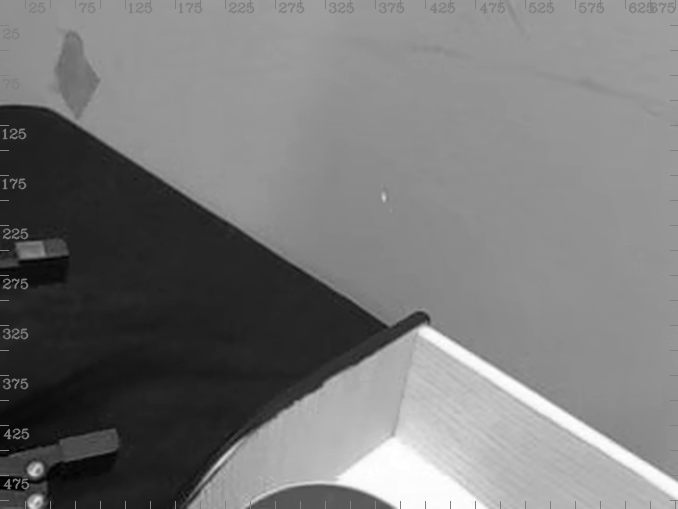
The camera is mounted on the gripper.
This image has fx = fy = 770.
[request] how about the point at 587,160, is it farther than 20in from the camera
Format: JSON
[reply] {"result": false}
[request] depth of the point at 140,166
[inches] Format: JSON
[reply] {"result_in": 25.3}
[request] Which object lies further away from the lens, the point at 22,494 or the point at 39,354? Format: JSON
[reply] {"result": "point at 39,354"}
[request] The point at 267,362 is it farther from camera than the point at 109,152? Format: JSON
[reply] {"result": false}
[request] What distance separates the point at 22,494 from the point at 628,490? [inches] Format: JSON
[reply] {"result_in": 7.1}
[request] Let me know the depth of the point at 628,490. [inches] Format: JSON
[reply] {"result_in": 8.9}
